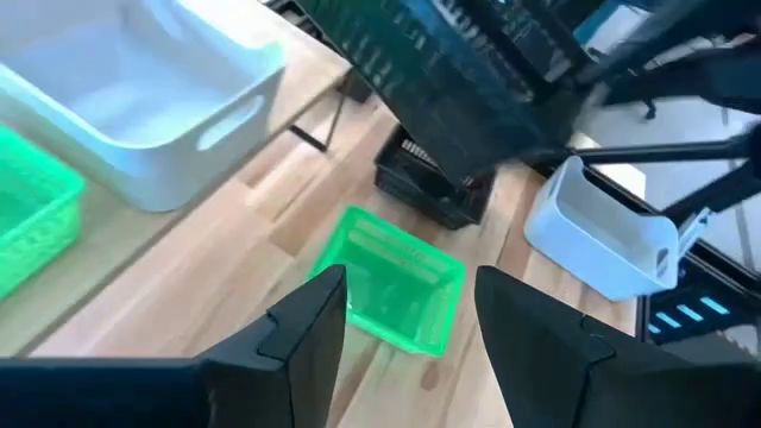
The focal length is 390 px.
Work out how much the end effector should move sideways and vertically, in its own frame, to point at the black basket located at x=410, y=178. right 2.4 centimetres, then down 7.0 centimetres
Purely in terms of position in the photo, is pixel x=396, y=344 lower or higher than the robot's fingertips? lower
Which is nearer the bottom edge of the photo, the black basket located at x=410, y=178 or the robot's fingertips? the robot's fingertips
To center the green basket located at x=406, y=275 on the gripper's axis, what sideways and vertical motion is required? right 1.6 centimetres, then down 17.2 centimetres
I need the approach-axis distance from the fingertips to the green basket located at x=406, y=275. ~32.4 centimetres
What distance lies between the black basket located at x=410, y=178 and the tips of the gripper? ~40.4 centimetres
